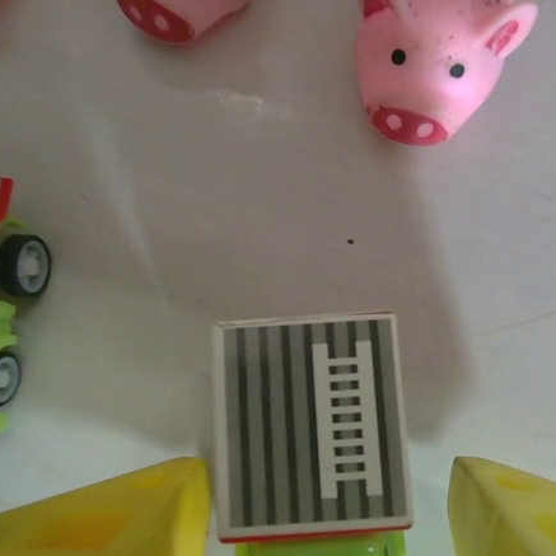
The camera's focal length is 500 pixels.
<question>Which side of the pig would you tap to send it away from the middle of the picture, right or left?
(A) right
(B) left</question>
<answer>(B) left</answer>
<question>When pixel columns are numbered from the left, which object has the smaller column index, the blocky toy or the pig?
(A) the pig
(B) the blocky toy</question>
<answer>(B) the blocky toy</answer>
